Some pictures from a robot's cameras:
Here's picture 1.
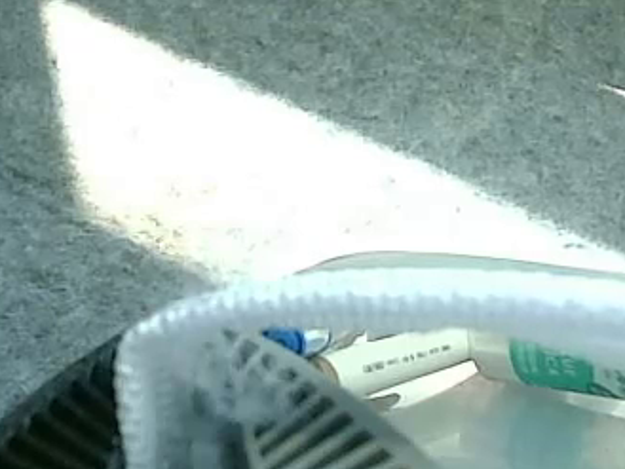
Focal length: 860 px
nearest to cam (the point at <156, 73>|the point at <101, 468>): the point at <101, 468>
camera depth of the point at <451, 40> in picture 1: 30 centimetres
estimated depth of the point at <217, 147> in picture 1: 27 centimetres
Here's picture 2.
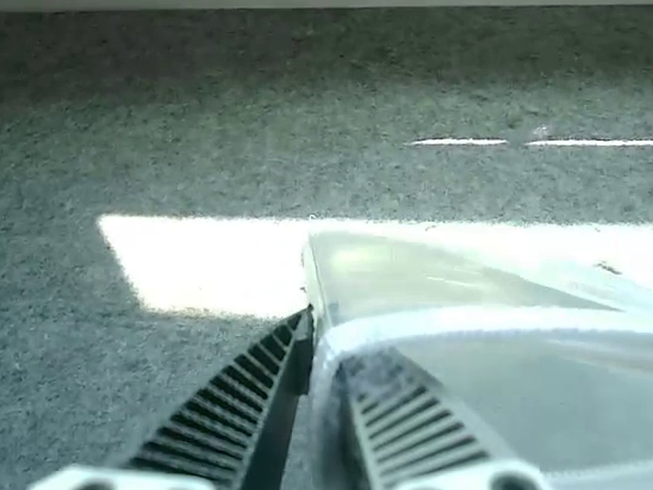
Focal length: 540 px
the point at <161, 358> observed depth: 28 centimetres
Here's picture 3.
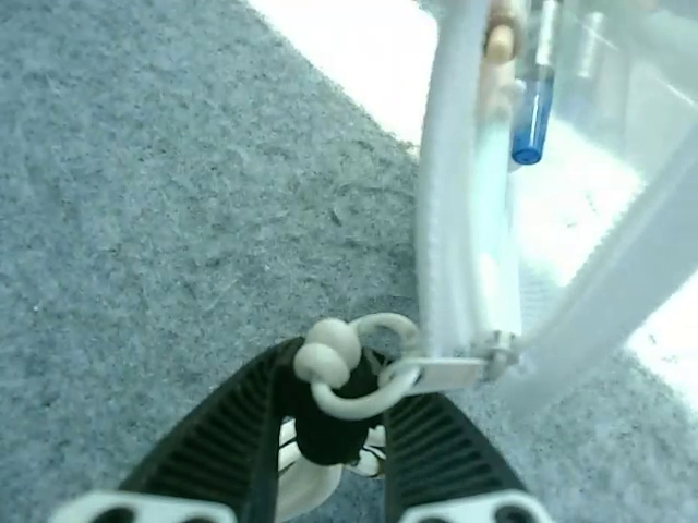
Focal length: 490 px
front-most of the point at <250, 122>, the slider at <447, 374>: the slider at <447, 374>
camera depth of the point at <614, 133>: 24 centimetres
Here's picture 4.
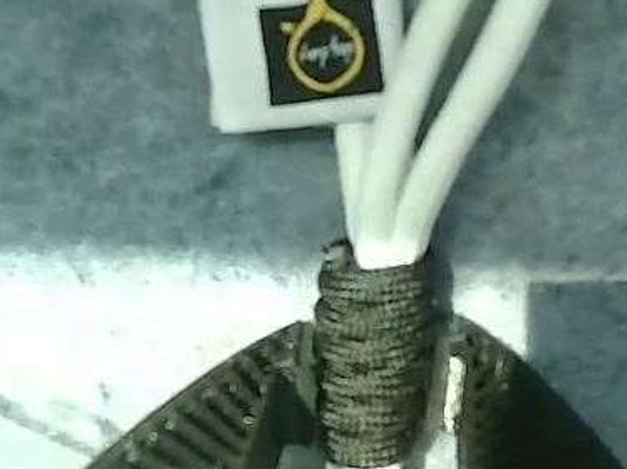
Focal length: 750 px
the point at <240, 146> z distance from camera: 12 centimetres
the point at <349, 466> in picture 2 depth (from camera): 10 centimetres
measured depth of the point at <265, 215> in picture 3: 20 centimetres
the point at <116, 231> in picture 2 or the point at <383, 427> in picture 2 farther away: the point at <116, 231> in picture 2
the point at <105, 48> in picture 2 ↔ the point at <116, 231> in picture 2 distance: 20 centimetres
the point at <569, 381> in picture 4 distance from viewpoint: 12 centimetres
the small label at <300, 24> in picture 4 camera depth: 11 centimetres
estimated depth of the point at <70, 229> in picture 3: 19 centimetres
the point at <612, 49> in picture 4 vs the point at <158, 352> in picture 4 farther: the point at <158, 352> in picture 4
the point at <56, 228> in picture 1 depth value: 25 centimetres
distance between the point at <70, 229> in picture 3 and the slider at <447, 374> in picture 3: 16 centimetres
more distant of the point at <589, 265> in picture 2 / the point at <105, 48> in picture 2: the point at <105, 48> in picture 2
